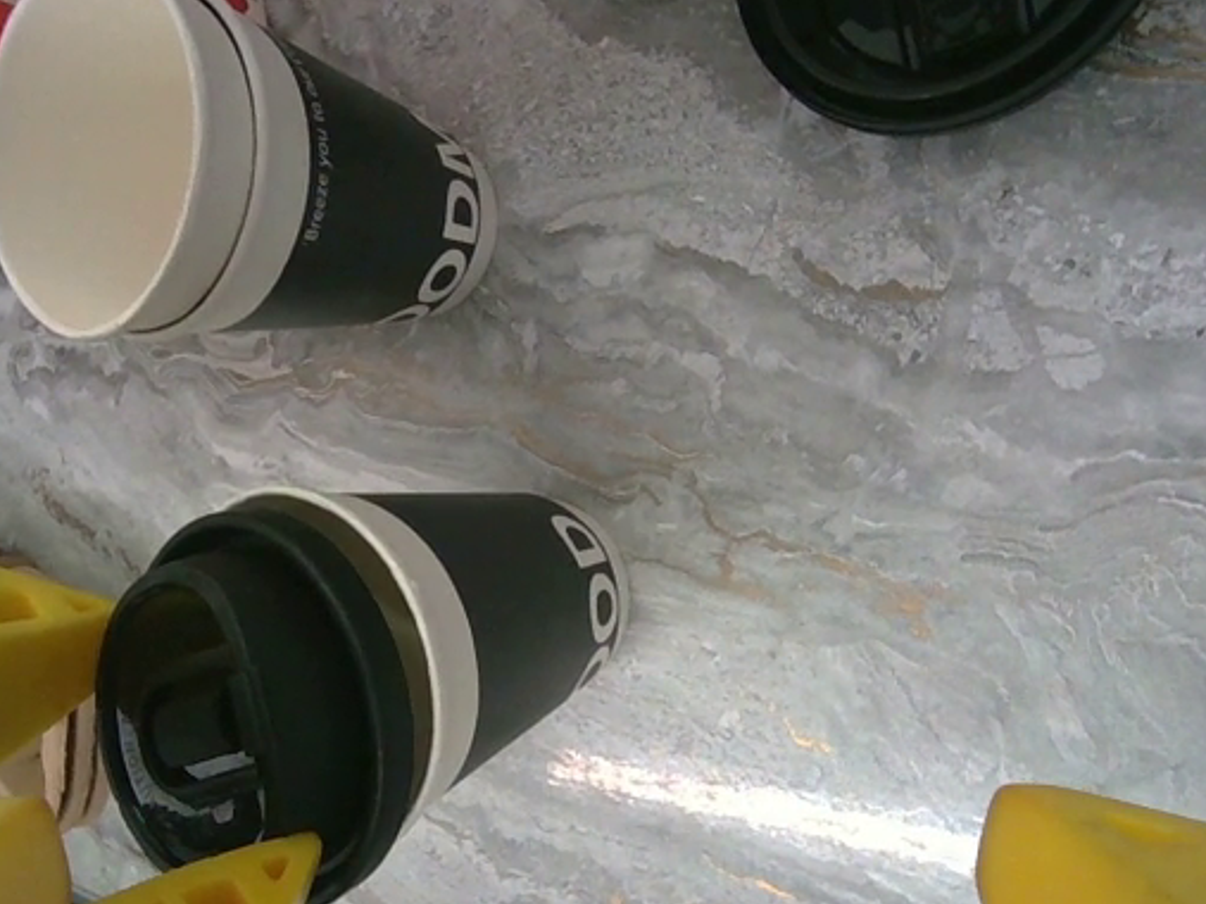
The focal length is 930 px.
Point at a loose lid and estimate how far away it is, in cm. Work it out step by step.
Location: (952, 13)
Edges: (743, 24), (1123, 24)
Size in the image = 1123 − 743 = 380 px
Real size ≈ 7.8 cm
Distance from the camera = focal length × real size / size in the image = 930 × 7.8 / 380 = 19.1 cm
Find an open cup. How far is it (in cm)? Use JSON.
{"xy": [205, 153], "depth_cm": 19.2}
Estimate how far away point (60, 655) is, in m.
0.205
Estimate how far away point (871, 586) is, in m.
0.245
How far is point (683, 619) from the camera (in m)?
0.277
